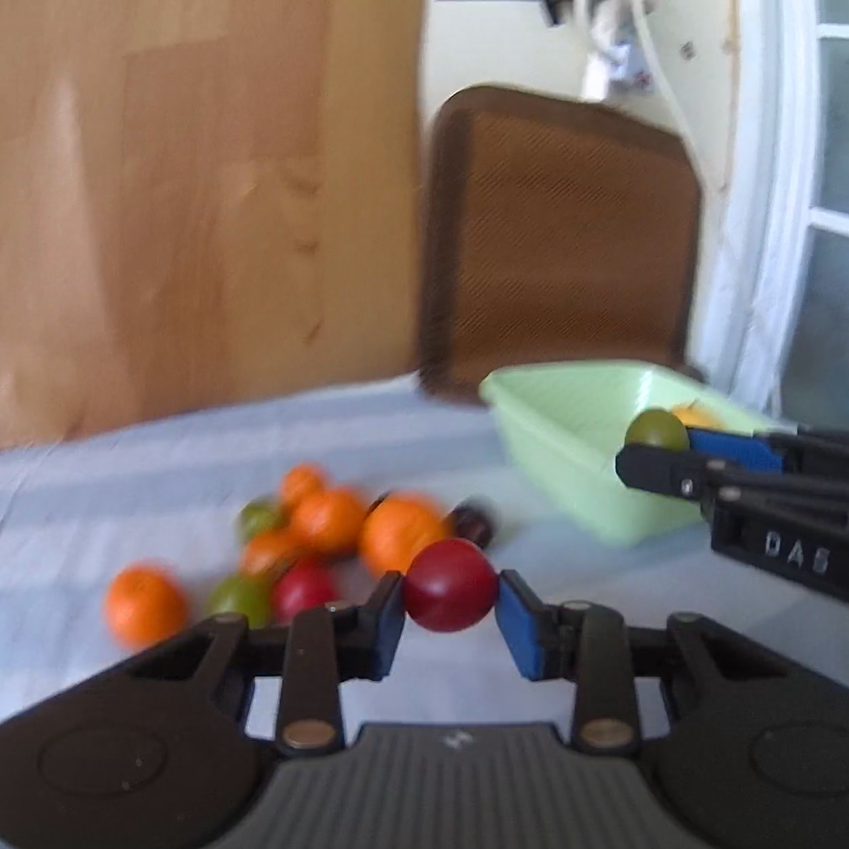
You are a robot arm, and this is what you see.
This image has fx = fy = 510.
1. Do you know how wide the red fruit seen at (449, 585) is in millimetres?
28mm
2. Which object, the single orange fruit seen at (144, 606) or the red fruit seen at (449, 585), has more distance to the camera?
the single orange fruit
